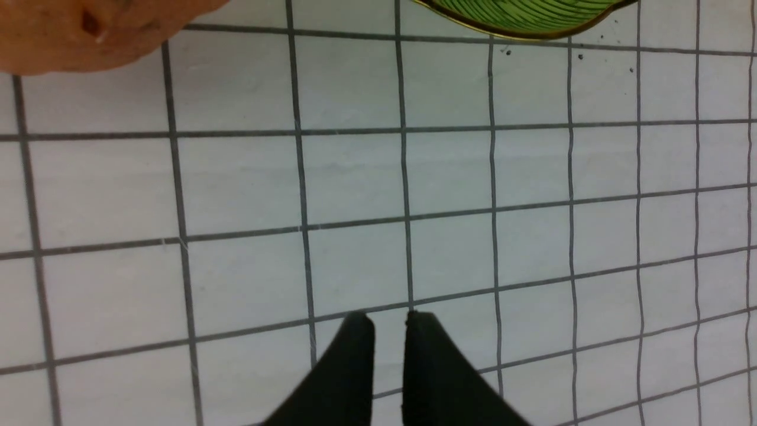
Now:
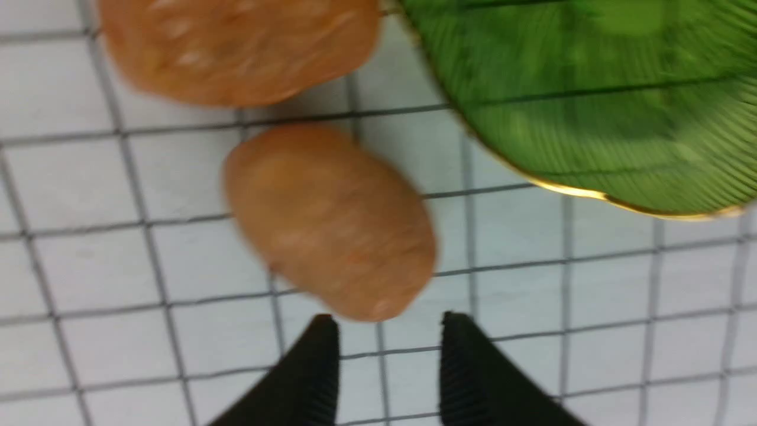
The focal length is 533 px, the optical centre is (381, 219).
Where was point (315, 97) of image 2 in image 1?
out of view
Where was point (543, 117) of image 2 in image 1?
out of view
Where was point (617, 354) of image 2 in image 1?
[474, 266]
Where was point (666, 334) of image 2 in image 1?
[521, 245]
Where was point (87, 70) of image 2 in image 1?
out of view
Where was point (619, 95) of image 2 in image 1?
out of view
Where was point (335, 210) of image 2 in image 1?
out of view
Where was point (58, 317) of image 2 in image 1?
out of view
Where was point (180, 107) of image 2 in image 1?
out of view
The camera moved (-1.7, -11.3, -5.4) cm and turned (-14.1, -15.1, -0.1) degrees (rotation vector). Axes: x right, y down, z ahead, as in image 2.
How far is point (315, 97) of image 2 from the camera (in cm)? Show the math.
Match in image 1: out of view, so can't triangulate
Depth ≈ 22.3 cm
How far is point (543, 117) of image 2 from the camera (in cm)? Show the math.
Match in image 1: out of view, so can't triangulate
Depth ≈ 23.2 cm
